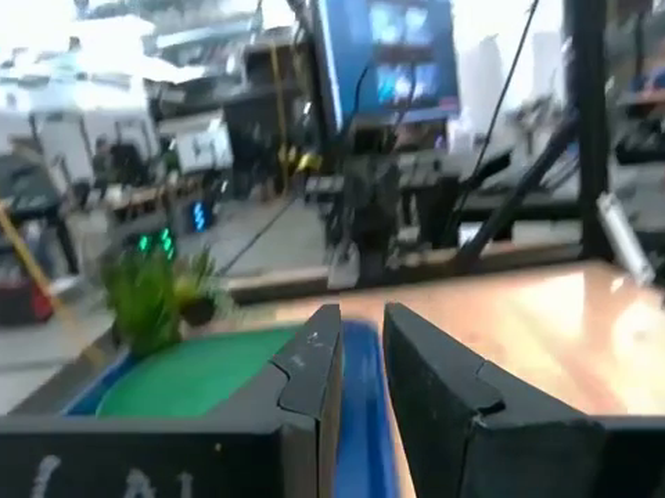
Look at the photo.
- Can you tell how far the surface at x=197, y=31 is from the camera in centimeters?
= 470.5
- Depth estimate for the surface at x=32, y=165, please. (in centimeters)
= 423.9
- Is the surface at x=40, y=129 nearer the camera than the surface at x=380, y=415, or is it the reverse?
= surface at x=380, y=415
- Which is farther from the spot the photo was taken from, the surface at x=385, y=172 or the surface at x=583, y=101?
= surface at x=583, y=101
- How far away from the viewer does the surface at x=489, y=197 sit in centimeters?
= 101.1
